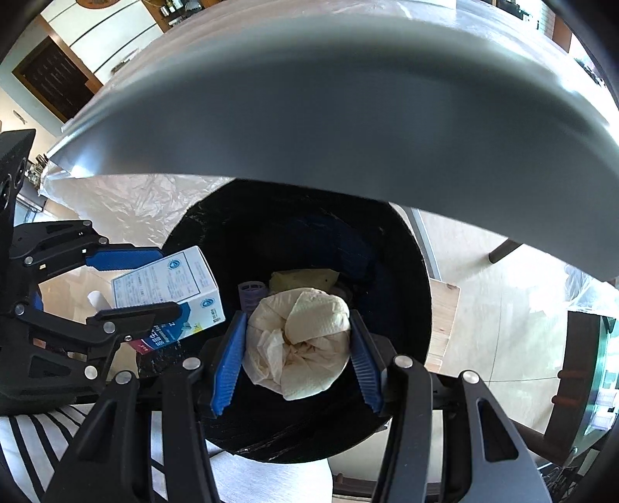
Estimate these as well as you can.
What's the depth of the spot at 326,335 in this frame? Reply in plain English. Somewhere near 9.9 centimetres.
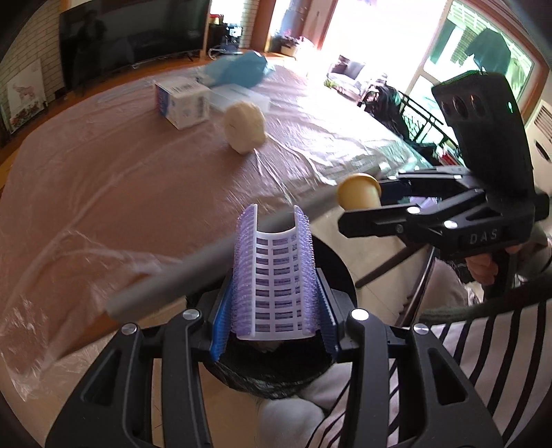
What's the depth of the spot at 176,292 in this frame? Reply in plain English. Somewhere near 11.5 centimetres.
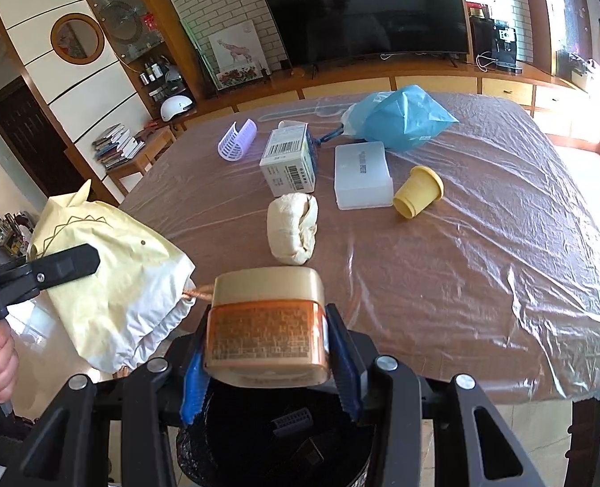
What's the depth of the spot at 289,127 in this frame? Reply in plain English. Somewhere near 30.5 centimetres.
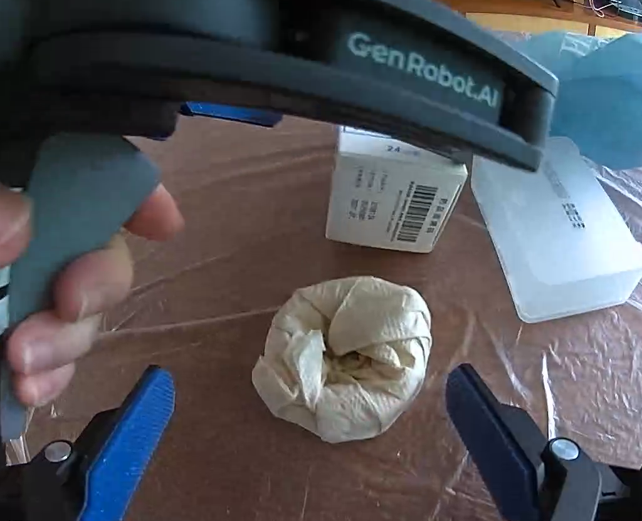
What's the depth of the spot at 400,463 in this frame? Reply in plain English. Somewhere near 11.9 centimetres.
